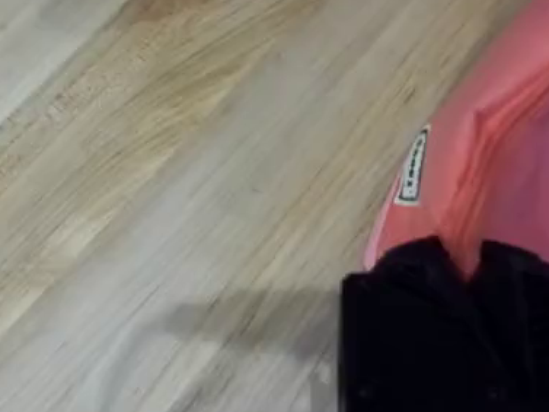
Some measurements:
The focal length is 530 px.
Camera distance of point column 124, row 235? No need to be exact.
around 0.29 metres
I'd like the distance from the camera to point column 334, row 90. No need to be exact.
around 0.30 metres
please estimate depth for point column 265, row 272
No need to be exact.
around 0.28 metres
